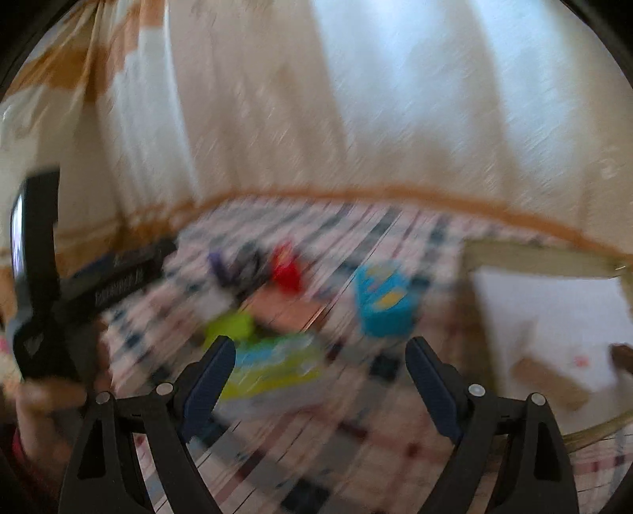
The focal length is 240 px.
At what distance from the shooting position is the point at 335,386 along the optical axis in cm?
16.0

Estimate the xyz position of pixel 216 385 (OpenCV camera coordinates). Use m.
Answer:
(-0.040, 0.044, 0.082)

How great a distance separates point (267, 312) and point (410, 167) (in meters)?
0.335

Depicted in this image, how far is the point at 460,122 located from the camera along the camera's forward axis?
0.258 metres

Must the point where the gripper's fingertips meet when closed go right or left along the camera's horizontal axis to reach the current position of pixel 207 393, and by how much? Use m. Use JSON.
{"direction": "left", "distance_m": 0.042}

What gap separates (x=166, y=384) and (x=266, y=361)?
9.2 centimetres

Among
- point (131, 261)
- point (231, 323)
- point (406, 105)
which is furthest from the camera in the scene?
point (406, 105)

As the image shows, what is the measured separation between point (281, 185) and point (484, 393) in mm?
524

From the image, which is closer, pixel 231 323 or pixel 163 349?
pixel 231 323

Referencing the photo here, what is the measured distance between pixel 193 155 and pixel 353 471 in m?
0.693

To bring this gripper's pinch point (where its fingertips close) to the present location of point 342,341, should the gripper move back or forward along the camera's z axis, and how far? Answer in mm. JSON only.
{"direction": "forward", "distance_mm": 66}

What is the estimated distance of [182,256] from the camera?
0.378 metres

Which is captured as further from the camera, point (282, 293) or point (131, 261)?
point (282, 293)

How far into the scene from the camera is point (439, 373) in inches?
3.01

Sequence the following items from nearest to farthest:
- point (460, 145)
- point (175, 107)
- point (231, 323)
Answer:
point (231, 323), point (460, 145), point (175, 107)

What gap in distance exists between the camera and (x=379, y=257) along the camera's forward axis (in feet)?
0.945

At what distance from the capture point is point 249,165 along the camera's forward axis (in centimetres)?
51.2

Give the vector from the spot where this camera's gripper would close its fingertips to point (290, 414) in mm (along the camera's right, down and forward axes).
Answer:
(-21, 60, 16)

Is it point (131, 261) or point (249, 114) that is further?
point (249, 114)

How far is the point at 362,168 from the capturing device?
39.1cm

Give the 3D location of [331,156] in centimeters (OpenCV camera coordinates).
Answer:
(2.2, -20.9, 40.2)

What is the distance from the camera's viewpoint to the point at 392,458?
10.9cm

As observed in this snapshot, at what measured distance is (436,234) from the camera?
317 millimetres

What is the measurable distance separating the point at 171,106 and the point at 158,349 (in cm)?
63.2

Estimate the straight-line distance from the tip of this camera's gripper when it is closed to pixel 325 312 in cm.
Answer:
9.6

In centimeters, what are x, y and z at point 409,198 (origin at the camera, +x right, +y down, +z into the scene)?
(16.0, -13.2, 39.7)

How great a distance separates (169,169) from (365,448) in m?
0.803
